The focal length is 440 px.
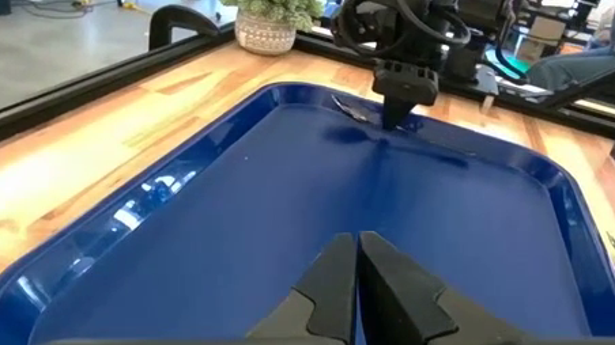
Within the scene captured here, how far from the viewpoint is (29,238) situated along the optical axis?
280 mm

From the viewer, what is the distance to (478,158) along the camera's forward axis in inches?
19.58

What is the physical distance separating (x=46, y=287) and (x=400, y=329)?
0.235 meters

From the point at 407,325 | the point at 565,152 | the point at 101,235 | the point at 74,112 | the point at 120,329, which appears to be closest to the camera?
the point at 407,325

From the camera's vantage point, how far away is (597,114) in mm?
668

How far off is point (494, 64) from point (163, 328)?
630mm

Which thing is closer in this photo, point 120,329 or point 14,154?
point 120,329

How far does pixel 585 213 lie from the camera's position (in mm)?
387

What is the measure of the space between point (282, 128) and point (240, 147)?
6.6 centimetres

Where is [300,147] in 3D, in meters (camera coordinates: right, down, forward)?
(-0.007, -0.025, 0.442)

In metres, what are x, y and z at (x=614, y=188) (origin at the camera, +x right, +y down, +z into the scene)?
(0.359, 0.018, 0.504)

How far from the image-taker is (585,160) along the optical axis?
0.559m

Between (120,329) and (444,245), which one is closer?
(120,329)

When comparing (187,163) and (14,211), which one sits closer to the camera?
(14,211)

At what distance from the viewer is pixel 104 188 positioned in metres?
0.335

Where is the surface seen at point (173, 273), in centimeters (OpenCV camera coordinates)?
(-8.4, 6.3, 27.6)

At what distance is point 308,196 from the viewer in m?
0.374

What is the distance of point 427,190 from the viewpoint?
419 mm

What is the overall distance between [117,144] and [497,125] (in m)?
0.480

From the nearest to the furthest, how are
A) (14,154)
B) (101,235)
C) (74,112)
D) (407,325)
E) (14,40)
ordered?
(407,325) < (101,235) < (14,154) < (74,112) < (14,40)

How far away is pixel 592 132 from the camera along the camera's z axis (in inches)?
25.75

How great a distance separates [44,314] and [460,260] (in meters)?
0.280

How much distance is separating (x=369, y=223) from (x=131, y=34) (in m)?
2.711
